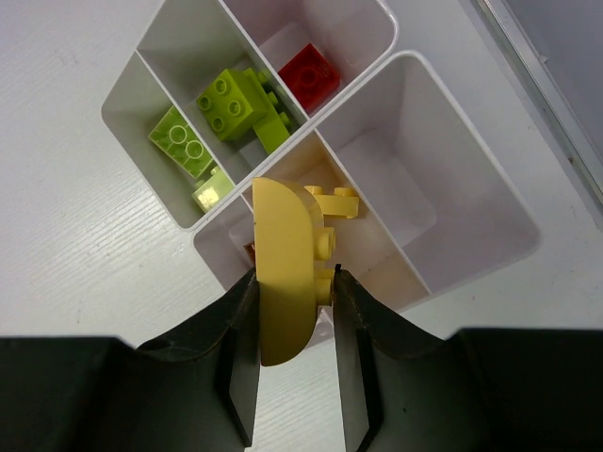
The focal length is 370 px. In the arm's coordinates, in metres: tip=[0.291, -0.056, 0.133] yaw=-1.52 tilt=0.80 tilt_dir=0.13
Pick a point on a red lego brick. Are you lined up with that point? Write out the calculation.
Red lego brick: at (308, 74)
Where the gripper would land if lowered vertically: (298, 276)
Error right in the picture ≈ -0.003 m
Error up in the picture ≈ 0.115 m
Picture right, in the arm's axes = (cos(yaw), sin(yaw)) = (cos(-1.52), sin(-1.52)) = (0.051, -0.999)
Picture up, in the arm's axes = (-sin(yaw), cos(yaw)) = (0.999, 0.051)
Move = error right × picture right + error up × picture up = -0.003 × (0.051, -0.999) + 0.115 × (0.999, 0.051) = (0.115, 0.009) m
New position = tip + move = (0.291, -0.056) + (0.115, 0.009) = (0.406, -0.047) m
Distance to move = √(0.115² + 0.009²) = 0.115 m
Lined up (within 0.02 m)? 0.115 ≥ 0.02, so no
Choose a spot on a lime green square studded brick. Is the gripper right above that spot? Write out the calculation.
Lime green square studded brick: at (172, 136)
Where the gripper would land if lowered vertically: (298, 276)
Error right in the picture ≈ -0.100 m
Error up in the picture ≈ 0.077 m
Picture right, in the arm's axes = (cos(yaw), sin(yaw)) = (cos(-1.52), sin(-1.52)) = (0.051, -0.999)
Picture up, in the arm's axes = (-sin(yaw), cos(yaw)) = (0.999, 0.051)
Move = error right × picture right + error up × picture up = -0.100 × (0.051, -0.999) + 0.077 × (0.999, 0.051) = (0.072, 0.104) m
New position = tip + move = (0.291, -0.056) + (0.072, 0.104) = (0.363, 0.048) m
Distance to move = √(0.072² + 0.104²) = 0.126 m
Lined up (within 0.02 m)? 0.126 ≥ 0.02, so no
